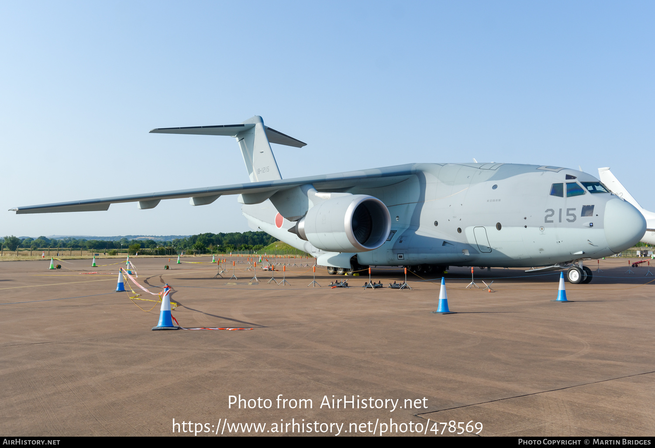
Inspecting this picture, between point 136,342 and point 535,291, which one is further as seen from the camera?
point 535,291

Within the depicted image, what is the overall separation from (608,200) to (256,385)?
41.1ft

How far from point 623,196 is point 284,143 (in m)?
28.9

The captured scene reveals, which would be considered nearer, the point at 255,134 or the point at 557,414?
the point at 557,414

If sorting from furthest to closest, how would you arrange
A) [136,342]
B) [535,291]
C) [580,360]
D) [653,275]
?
[653,275], [535,291], [136,342], [580,360]

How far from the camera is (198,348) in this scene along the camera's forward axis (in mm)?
5945

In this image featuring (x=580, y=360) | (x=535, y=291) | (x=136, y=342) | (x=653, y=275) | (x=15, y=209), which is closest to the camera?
(x=580, y=360)

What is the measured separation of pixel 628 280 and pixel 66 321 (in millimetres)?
17337

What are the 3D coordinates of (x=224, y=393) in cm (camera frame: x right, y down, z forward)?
(-91, 150, 412)

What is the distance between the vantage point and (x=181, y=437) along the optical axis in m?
3.20

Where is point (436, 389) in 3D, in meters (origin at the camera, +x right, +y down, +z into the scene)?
(0.98, 1.50, 4.20)

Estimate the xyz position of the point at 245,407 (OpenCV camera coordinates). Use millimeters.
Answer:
(-669, 1492, 3777)

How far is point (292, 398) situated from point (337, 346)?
7.16 feet

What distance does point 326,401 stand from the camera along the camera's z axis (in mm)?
3885

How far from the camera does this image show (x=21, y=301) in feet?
36.7

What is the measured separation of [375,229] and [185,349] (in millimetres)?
10104

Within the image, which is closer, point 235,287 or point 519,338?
point 519,338

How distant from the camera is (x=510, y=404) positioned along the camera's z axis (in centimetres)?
377

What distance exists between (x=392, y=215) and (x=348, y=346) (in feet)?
39.3

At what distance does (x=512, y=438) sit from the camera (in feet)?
10.2

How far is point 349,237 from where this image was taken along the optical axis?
14.0 metres

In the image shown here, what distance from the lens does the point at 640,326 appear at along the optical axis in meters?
7.38

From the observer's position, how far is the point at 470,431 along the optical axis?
10.7ft
